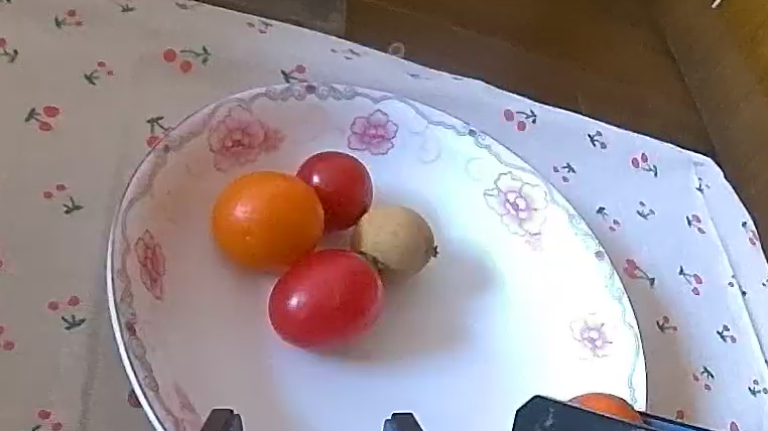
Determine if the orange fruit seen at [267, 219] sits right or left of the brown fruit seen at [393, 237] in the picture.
left
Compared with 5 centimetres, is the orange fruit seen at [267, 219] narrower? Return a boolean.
true
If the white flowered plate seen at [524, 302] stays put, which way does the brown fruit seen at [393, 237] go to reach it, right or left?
right
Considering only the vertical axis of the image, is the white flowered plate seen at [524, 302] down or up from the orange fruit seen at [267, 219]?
down
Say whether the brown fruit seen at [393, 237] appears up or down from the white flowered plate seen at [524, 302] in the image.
up
